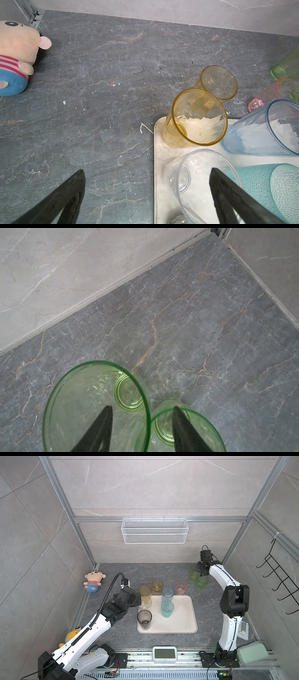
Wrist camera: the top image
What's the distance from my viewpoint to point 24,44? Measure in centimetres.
28.4 cm

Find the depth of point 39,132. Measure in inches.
11.3 in

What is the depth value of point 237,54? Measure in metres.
0.437 m

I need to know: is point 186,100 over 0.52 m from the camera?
nope

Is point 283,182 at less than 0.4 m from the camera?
yep

